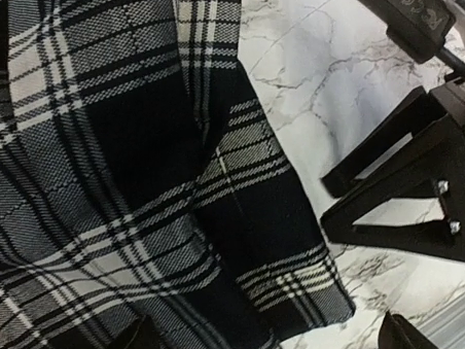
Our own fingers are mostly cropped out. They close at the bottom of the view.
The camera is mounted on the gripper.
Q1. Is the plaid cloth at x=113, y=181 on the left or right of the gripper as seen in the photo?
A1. left

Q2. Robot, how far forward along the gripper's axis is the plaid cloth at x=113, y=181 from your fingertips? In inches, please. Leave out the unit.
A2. 1.4

